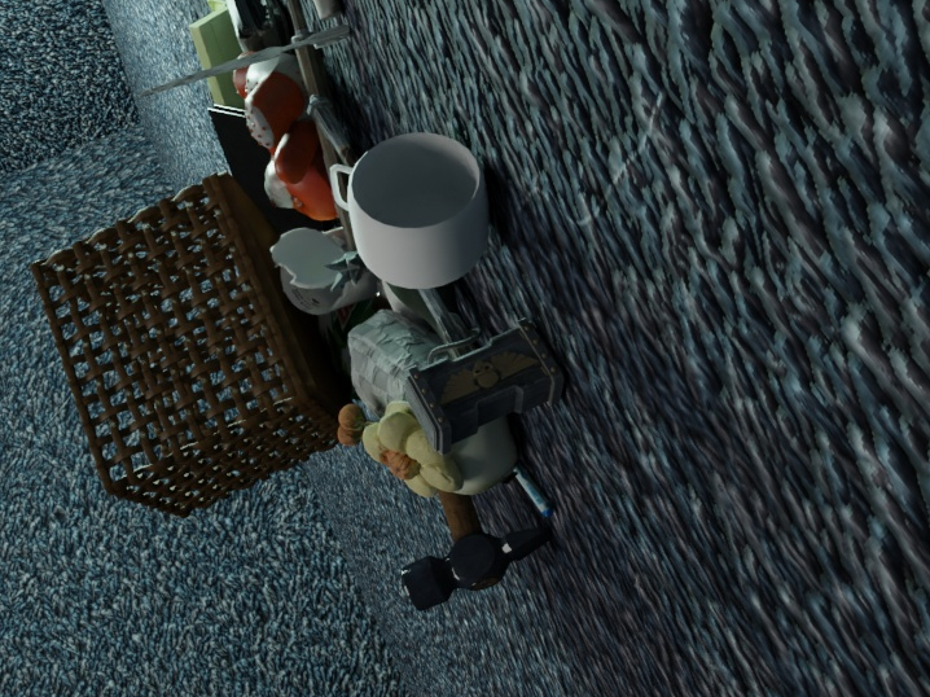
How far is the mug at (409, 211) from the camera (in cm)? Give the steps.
Endpoints: (333, 199), (488, 199)
Actual size ≈ 10.6 cm
Size in pixels = 488 − 333 = 155 px
Focal length ≈ 1190 px
Distance = focal length × actual size / size in pixels = 1190 × 10.6 / 155 = 81.4 cm
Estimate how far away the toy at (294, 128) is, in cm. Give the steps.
Endpoints: (266, 59), (315, 219)
Actual size ≈ 15.9 cm
Size in pixels = √((315 − 266)² + (219 − 59)²) = 167 px
Distance = focal length × actual size / size in pixels = 1190 × 15.9 / 167 = 113.3 cm
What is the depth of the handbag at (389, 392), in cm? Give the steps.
Endpoints: (350, 331), (485, 491)
Actual size ≈ 17.7 cm
Size in pixels = √((485 − 350)² + (491 − 331)²) = 209 px
Distance = focal length × actual size / size in pixels = 1190 × 17.7 / 209 = 100.8 cm
